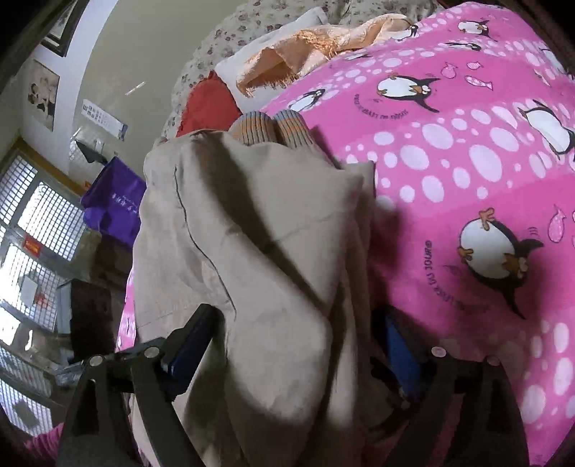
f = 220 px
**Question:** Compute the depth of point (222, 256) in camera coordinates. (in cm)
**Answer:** 9.5

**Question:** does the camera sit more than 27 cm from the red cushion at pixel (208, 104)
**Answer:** Yes.

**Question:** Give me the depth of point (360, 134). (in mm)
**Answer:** 137

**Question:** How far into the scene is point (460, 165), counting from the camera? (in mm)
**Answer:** 89

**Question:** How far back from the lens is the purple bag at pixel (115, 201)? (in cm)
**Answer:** 58.0

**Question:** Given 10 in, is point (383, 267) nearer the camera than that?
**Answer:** Yes.

